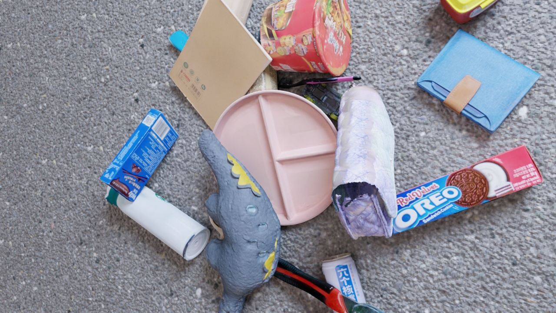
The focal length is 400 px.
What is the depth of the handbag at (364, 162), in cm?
55.0
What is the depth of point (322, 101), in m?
0.642
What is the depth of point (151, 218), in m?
0.724
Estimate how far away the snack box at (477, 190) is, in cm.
57.0
